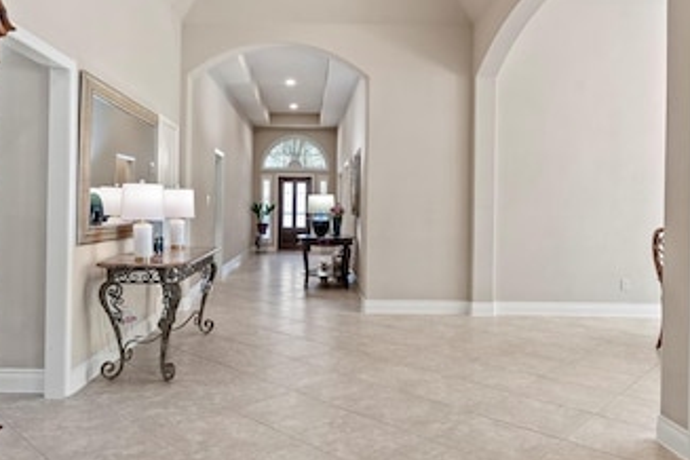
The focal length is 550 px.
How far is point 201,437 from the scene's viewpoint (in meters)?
2.86

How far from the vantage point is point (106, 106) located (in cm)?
380

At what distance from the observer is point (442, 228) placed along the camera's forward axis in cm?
640

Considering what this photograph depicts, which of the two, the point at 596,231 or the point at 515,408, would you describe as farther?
the point at 596,231

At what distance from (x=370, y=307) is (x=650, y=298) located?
317cm

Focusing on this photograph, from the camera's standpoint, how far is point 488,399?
11.9ft

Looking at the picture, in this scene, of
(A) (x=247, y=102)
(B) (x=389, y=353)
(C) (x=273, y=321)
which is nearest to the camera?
(B) (x=389, y=353)

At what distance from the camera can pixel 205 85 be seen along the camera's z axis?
7.93 m

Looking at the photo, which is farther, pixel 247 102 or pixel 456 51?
pixel 247 102

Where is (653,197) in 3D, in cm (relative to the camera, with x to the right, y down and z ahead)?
(348, -39, 656)

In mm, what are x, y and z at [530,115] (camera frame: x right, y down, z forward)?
(2086, -1325, 6417)

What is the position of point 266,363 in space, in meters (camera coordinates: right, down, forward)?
(-0.62, 1.02, 4.25)

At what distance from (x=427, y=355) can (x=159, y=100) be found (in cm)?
344

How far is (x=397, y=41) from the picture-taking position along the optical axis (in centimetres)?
626

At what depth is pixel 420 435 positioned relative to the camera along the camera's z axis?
299 centimetres

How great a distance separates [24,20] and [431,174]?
14.9ft

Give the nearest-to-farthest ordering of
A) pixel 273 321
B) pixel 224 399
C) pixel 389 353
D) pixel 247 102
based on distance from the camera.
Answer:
pixel 224 399 < pixel 389 353 < pixel 273 321 < pixel 247 102

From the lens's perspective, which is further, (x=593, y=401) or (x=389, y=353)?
(x=389, y=353)

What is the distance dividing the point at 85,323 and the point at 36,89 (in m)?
1.56

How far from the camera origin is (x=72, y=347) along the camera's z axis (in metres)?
3.45

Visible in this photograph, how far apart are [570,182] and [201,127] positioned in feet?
16.0

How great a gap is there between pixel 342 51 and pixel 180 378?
4.03 meters

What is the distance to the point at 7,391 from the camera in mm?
3396
